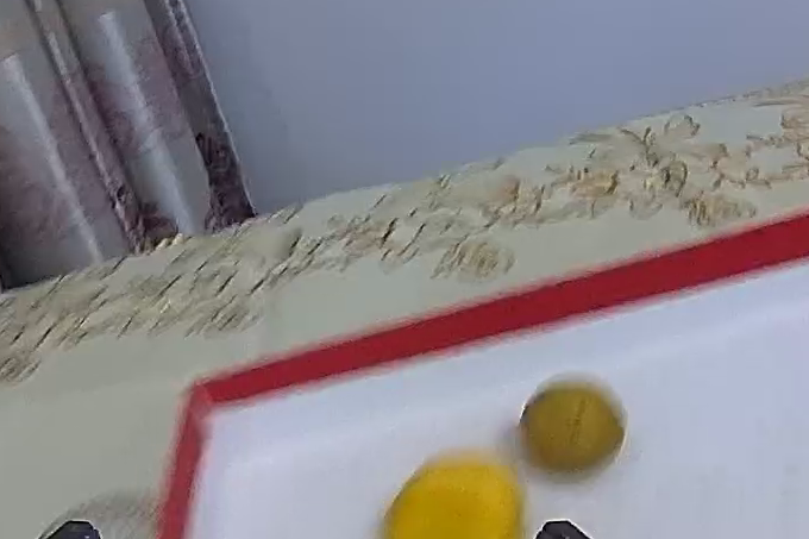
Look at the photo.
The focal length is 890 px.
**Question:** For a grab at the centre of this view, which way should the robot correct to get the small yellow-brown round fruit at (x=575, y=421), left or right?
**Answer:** right

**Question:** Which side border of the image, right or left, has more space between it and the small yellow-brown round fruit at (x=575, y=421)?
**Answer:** left

